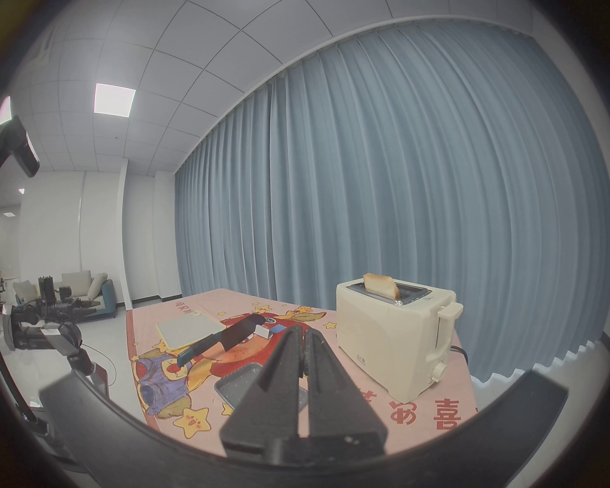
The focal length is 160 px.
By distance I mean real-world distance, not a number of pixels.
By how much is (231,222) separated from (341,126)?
1405 mm

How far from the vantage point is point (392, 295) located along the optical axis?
24.0 centimetres

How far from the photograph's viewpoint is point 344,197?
1.017m

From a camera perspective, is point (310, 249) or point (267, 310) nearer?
point (267, 310)

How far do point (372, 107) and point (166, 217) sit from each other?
4066 millimetres

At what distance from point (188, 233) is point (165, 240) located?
1.037 meters

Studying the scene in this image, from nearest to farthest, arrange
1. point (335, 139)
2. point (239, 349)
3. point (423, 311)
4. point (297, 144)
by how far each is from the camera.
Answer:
point (423, 311) → point (239, 349) → point (335, 139) → point (297, 144)

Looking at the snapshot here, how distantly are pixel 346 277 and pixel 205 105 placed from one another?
2620 millimetres

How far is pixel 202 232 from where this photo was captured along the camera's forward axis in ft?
7.094

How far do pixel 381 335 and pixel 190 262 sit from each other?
3.135 meters

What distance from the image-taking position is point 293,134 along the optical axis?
4.024 feet

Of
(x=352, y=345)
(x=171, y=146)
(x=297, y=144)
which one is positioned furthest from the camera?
(x=171, y=146)

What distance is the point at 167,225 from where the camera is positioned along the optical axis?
2.949 metres

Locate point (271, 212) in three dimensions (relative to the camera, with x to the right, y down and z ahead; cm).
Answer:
(-27.9, -25.9, 135.1)

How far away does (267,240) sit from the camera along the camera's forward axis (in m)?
1.389

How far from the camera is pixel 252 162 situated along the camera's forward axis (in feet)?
4.884

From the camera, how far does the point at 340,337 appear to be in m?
0.348

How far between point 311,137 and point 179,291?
154.40 inches

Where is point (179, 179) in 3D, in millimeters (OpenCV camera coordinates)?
(-2719, -1395, 2896)

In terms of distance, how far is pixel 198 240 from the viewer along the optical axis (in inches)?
89.71

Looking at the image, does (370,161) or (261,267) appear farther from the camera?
(261,267)

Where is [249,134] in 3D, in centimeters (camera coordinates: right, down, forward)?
(-60.4, -118.6, 153.7)
